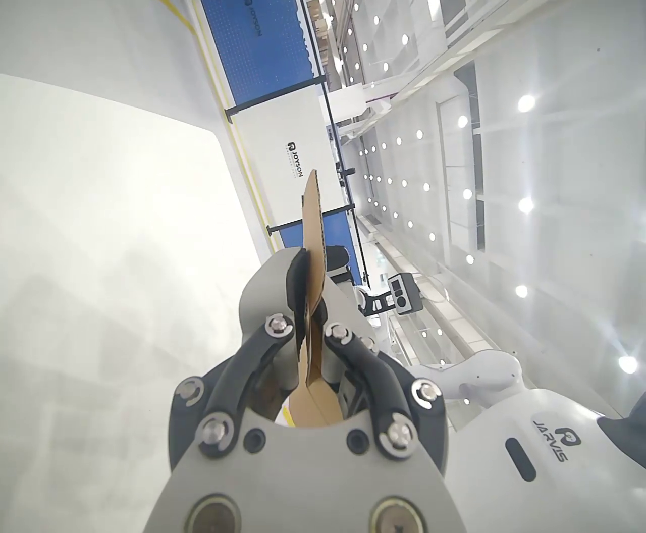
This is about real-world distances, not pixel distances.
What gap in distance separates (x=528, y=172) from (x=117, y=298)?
5.557 m

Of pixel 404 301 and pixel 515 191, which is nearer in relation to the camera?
pixel 404 301

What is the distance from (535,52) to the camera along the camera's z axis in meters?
3.037

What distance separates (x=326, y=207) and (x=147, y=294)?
2.981 meters

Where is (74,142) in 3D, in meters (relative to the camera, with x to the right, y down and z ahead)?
(-0.234, -0.129, 0.222)

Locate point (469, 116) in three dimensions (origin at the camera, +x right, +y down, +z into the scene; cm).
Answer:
(313.4, -301.8, 450.7)

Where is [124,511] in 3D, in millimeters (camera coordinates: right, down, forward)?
(-160, 209, 185)

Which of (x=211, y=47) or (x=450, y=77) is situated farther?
(x=450, y=77)

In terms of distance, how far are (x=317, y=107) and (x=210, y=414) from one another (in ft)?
10.748

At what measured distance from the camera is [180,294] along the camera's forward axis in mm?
344

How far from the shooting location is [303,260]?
4.83 inches

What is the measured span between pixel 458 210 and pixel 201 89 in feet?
18.589

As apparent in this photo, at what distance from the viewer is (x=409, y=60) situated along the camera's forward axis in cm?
478.8

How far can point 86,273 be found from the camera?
0.213 m

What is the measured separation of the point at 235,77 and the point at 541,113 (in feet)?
14.377

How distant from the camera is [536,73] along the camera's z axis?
10.322 ft

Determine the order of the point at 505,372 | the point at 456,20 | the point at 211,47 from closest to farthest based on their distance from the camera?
the point at 505,372
the point at 211,47
the point at 456,20

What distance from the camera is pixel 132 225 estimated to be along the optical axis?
28.1 centimetres

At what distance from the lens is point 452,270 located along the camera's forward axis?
6370mm

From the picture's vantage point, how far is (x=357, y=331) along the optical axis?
9.6 centimetres

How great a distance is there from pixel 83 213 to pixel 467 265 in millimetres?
6996

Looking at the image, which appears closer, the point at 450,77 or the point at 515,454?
the point at 515,454

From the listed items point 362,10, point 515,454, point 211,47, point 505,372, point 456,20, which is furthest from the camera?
point 362,10
